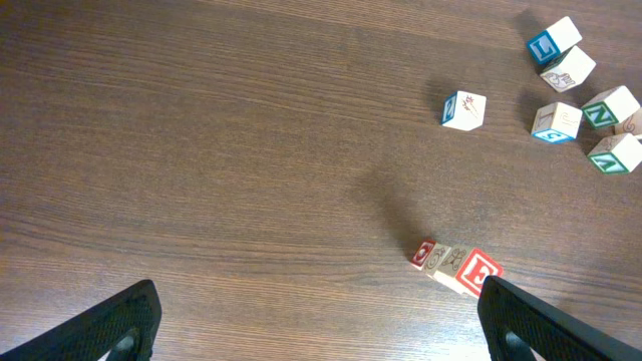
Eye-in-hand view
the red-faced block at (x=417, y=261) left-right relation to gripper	right
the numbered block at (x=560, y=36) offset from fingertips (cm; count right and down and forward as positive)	25, -6, 30
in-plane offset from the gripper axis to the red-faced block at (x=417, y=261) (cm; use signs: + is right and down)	10, 14
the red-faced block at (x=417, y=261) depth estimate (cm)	32
